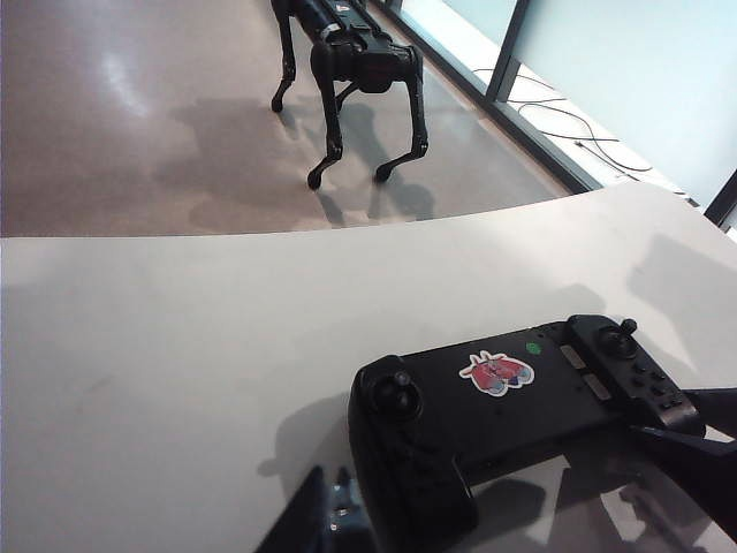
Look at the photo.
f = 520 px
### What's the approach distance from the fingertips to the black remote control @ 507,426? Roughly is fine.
17cm.

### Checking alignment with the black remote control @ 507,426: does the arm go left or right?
Right.

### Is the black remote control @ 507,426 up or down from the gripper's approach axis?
Down.

